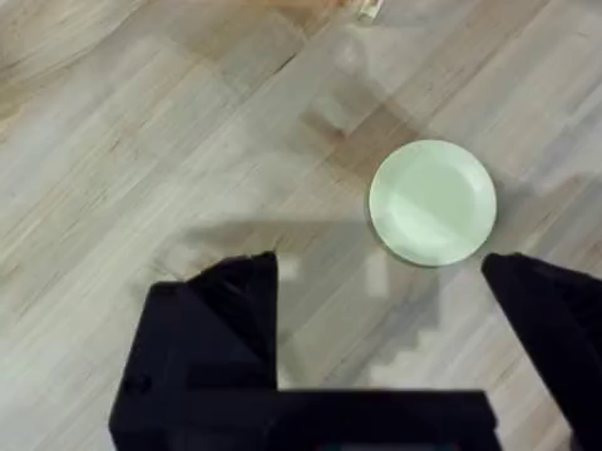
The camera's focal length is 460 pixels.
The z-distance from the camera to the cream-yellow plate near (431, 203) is 42 centimetres.
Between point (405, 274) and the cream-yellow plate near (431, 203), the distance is 7 centimetres.
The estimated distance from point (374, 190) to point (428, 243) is 7 centimetres.
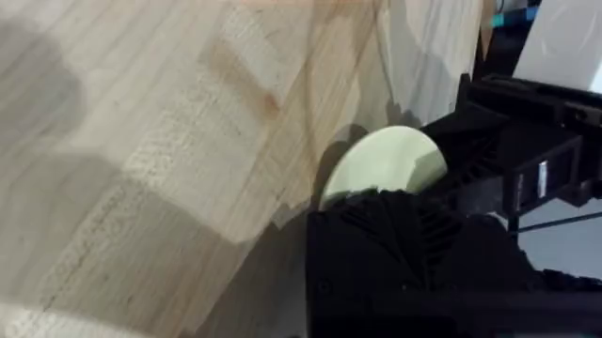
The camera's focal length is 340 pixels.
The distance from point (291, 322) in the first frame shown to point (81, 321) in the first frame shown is 19 centimetres.
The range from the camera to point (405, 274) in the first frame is 42 centimetres.
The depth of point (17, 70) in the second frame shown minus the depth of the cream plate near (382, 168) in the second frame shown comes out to -11 centimetres.
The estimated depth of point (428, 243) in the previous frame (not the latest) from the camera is 42 centimetres.
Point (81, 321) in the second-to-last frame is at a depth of 39 centimetres.
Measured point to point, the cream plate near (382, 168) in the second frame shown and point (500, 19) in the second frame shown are 232 centimetres apart.
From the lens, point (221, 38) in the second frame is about 13 centimetres away.
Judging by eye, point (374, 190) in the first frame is 42 centimetres from the camera.
